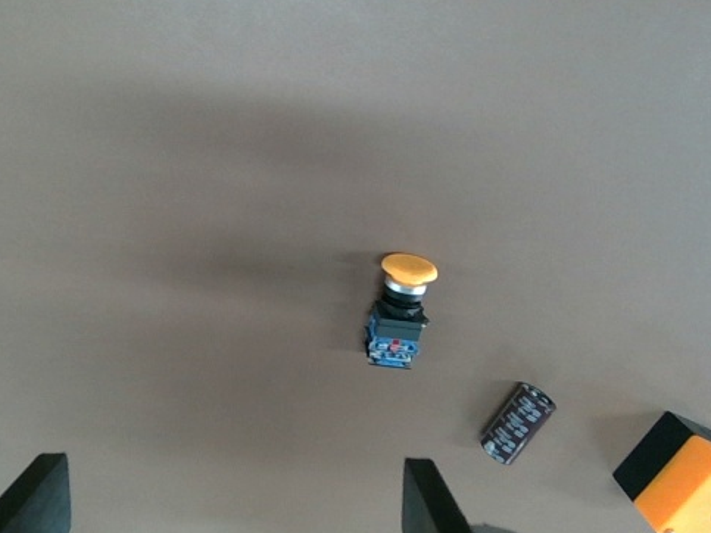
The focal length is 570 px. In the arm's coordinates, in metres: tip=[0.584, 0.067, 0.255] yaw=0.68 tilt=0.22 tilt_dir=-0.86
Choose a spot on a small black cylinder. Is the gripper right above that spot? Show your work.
Small black cylinder: at (518, 421)
Going straight down, the gripper lands at: (256, 229)
Offset right in the image ~ 0.200 m
Offset up in the image ~ -0.152 m
Image right, in the arm's axes = (cos(yaw), sin(yaw)) = (cos(0.68), sin(0.68)) = (0.778, 0.629)
Image up, in the arm's axes = (-sin(yaw), cos(yaw)) = (-0.629, 0.778)
Move = offset right * image right + offset up * image up = 0.200 * (0.778, 0.629) + (-0.152) * (-0.629, 0.778) = (0.251, 0.008) m
New position = tip + move = (0.584, 0.067) + (0.251, 0.008) = (0.835, 0.075) m
Length of the move = sqrt(0.251**2 + 0.008**2) = 0.251 m
Lined up (within 0.02 m)? 0.251 >= 0.02, so no
